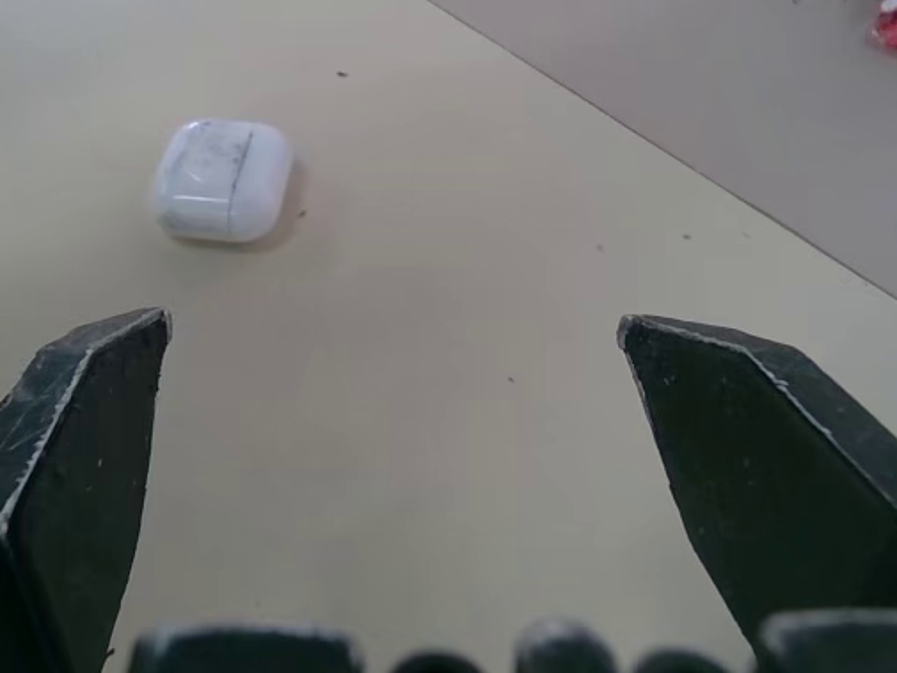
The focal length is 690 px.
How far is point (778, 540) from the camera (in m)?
0.069
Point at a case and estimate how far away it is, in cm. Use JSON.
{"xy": [222, 180], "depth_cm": 21.3}
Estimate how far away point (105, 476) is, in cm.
7.4
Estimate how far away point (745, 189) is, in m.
0.261
